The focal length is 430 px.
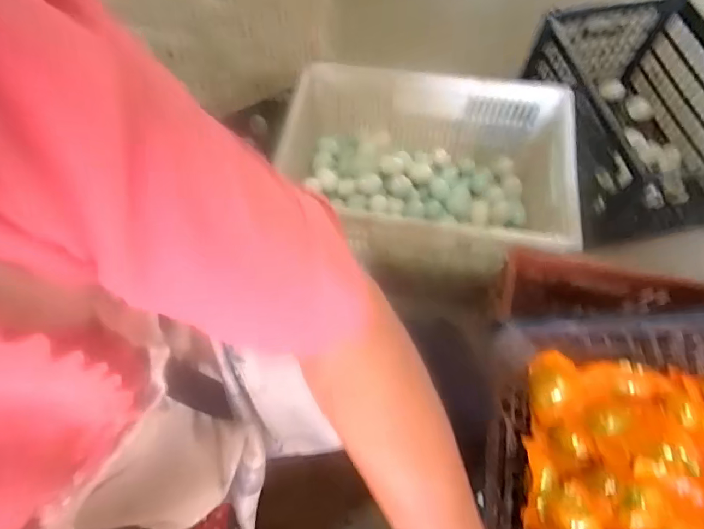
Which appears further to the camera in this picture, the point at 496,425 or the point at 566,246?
the point at 566,246

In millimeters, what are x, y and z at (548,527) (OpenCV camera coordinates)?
(217, 290, 473)

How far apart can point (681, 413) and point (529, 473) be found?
18.4 centimetres

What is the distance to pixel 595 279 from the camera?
64.2cm

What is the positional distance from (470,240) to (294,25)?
47.6 centimetres

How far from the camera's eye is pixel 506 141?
85.7cm

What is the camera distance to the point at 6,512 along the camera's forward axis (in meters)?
0.17

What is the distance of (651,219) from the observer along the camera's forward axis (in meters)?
0.93

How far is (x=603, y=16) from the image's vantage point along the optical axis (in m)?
0.90

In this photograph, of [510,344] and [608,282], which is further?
[608,282]

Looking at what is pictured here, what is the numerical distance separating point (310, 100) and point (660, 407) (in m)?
0.71

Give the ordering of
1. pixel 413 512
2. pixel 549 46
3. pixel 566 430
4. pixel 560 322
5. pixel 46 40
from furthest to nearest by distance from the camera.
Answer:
1. pixel 549 46
2. pixel 566 430
3. pixel 560 322
4. pixel 413 512
5. pixel 46 40

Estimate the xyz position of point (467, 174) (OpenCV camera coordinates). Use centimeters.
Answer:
(24.0, -18.8, 88.7)

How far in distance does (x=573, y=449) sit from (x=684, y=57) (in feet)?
2.80

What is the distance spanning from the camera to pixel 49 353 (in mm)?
145

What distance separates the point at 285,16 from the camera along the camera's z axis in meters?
0.72

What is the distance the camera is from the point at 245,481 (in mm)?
480

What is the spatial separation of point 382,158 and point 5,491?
29.39 inches

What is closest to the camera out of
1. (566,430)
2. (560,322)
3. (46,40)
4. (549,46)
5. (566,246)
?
(46,40)

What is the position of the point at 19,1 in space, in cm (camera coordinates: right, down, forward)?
(-7.7, -6.1, 9.9)

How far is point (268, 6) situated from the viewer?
69.1 cm

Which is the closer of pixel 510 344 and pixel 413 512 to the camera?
pixel 413 512

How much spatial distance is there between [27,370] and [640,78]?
124.2 cm
